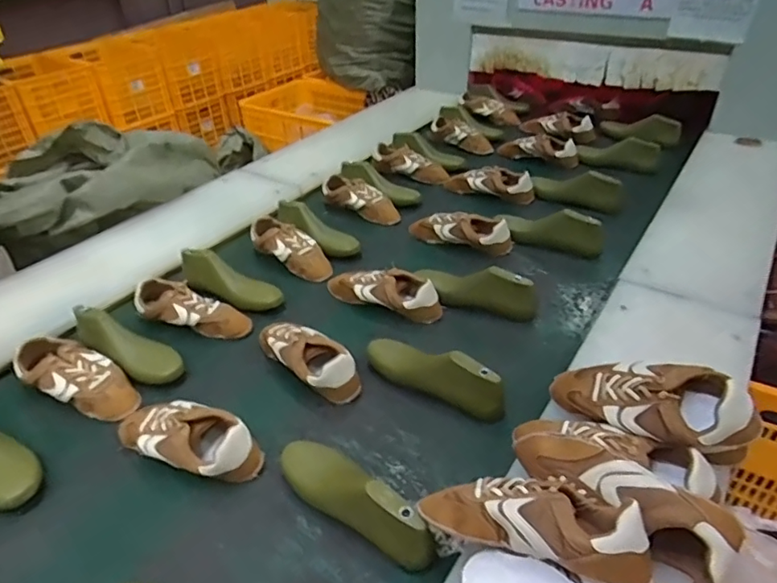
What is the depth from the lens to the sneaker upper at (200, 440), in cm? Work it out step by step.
Edges: (119, 424), (264, 462)
Real span across the line of sight ≈ 21.9 cm
Apparent span = √((264 − 119)² + (462 − 424)²) = 150 px
Focal length ≈ 540 px
Depth = focal length × real span ÷ apparent span = 540 × 21.9 ÷ 150 = 78.8 cm
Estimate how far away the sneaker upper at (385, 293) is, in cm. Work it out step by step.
Edges: (328, 281), (442, 314)
Real span across the line of sight ≈ 23.9 cm
Apparent span = √((442 − 328)² + (314 − 281)²) = 119 px
Depth = focal length × real span ÷ apparent span = 540 × 23.9 ÷ 119 = 108.5 cm
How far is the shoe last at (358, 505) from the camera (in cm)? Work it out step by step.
Edges: (282, 451), (436, 554)
Real span across the line of sight ≈ 24.0 cm
Apparent span = √((436 − 282)² + (554 − 451)²) = 185 px
Depth = focal length × real span ÷ apparent span = 540 × 24.0 ÷ 185 = 70.1 cm
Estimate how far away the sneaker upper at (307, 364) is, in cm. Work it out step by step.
Edges: (267, 326), (360, 394)
Real span across the line of sight ≈ 19.7 cm
Apparent span = √((360 − 267)² + (394 − 326)²) = 115 px
Depth = focal length × real span ÷ apparent span = 540 × 19.7 ÷ 115 = 92.5 cm
